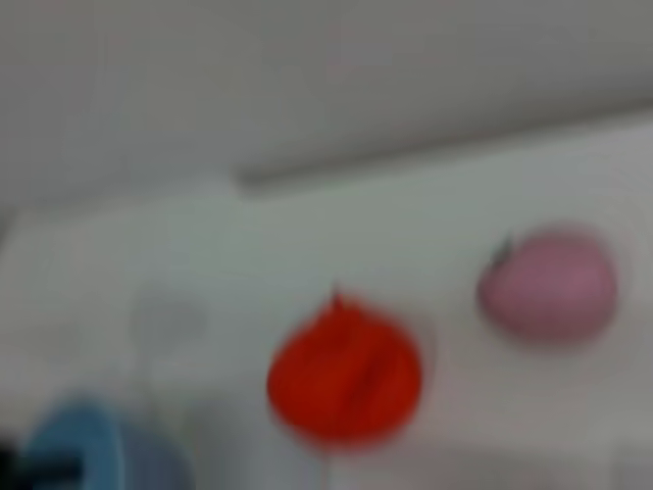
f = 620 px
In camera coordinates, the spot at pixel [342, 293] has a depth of 40 cm.
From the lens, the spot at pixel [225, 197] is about 55 cm away.
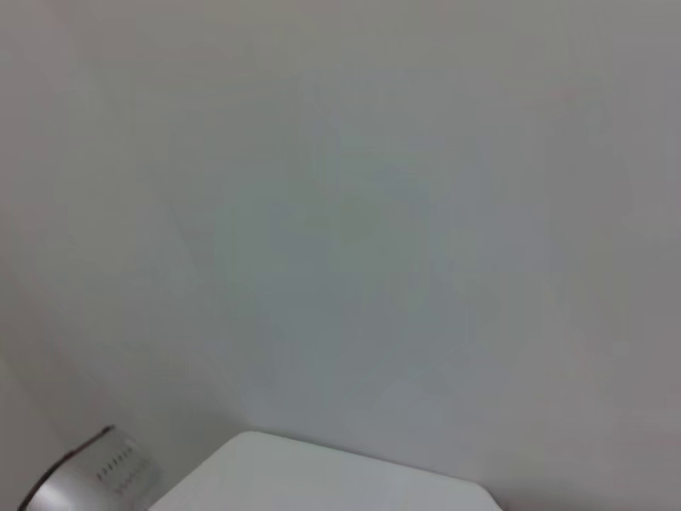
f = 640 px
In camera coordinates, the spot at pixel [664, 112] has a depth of 30 cm.
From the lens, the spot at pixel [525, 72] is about 33 cm away.
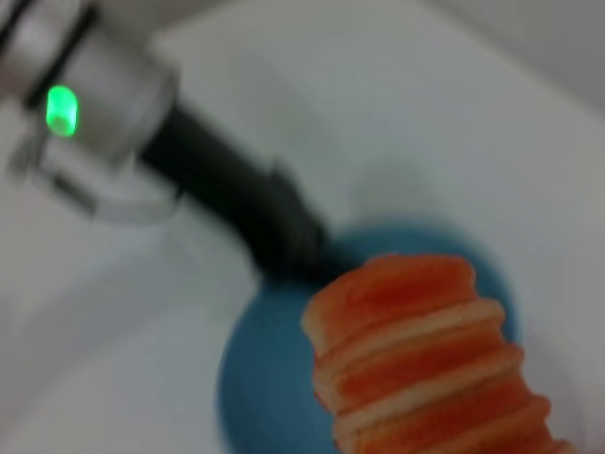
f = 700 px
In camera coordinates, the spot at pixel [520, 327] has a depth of 39 cm.
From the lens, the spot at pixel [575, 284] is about 41 cm away.
